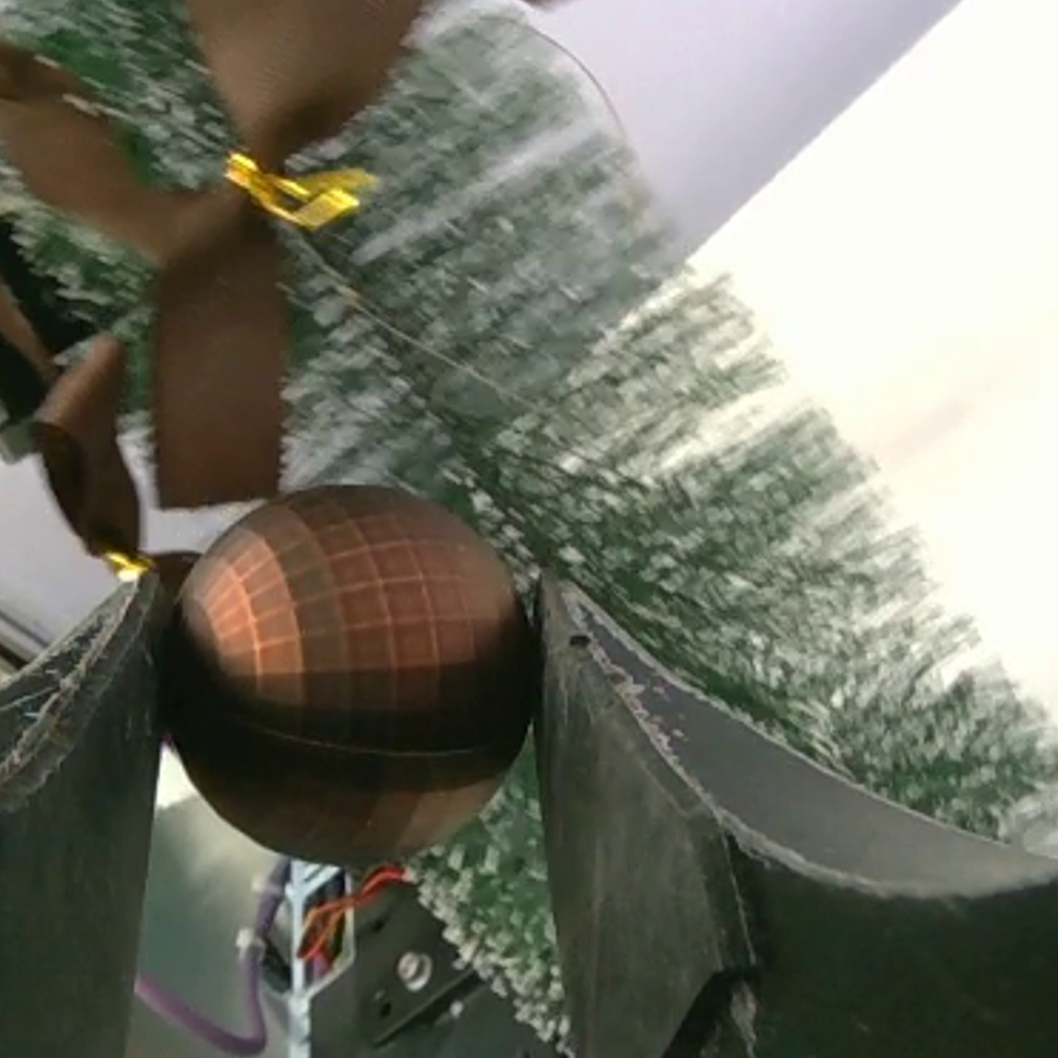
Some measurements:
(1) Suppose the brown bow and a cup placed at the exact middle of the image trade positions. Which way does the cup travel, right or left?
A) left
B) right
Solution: A
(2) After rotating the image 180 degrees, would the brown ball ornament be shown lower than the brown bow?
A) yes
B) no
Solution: B
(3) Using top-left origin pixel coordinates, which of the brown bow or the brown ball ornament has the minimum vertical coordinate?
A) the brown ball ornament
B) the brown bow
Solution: B
